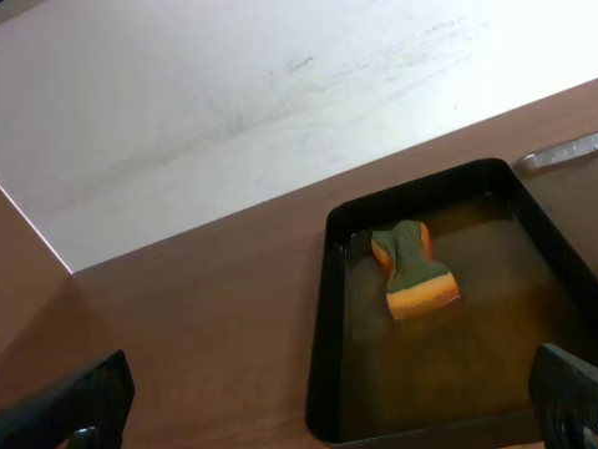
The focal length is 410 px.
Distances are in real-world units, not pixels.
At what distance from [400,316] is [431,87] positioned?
361 mm

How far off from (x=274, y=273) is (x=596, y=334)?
0.316 meters

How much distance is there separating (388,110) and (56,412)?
0.561 meters

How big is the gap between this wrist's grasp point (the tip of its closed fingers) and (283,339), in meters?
0.288

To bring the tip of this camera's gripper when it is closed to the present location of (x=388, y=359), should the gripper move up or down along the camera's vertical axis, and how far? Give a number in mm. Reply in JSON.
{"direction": "down", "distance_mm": 68}

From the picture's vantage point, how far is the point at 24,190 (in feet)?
2.240

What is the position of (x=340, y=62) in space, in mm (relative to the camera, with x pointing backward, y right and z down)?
(-543, 57, -218)

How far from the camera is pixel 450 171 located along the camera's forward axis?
409 mm

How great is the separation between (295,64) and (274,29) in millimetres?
50

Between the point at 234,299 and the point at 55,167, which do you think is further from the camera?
the point at 55,167

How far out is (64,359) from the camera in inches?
20.60

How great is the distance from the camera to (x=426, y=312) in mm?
320

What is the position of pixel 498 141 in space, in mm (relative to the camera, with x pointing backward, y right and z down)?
(-494, 255, -106)

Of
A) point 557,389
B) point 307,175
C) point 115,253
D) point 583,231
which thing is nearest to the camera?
point 557,389

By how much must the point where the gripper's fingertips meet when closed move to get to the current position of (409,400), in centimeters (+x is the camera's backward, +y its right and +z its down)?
(-16.9, 6.7, 8.4)

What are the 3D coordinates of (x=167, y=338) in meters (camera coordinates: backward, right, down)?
(-0.459, -0.144, 0.126)

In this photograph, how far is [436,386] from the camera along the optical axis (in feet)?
0.863

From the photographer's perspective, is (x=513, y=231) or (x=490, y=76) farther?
(x=490, y=76)

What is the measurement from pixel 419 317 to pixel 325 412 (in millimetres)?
105

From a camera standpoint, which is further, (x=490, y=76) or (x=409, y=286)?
(x=490, y=76)

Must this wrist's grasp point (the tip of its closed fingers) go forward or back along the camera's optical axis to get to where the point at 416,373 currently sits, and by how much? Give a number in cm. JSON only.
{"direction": "forward", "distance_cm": 18.3}

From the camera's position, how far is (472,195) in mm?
414

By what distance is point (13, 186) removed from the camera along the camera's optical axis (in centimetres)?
68.0

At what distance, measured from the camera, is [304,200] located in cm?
60.1

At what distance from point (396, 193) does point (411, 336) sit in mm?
170

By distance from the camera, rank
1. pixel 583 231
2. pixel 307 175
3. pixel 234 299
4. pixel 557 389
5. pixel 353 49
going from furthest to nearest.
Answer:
pixel 307 175, pixel 353 49, pixel 234 299, pixel 583 231, pixel 557 389

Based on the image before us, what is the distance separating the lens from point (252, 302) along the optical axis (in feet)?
1.459
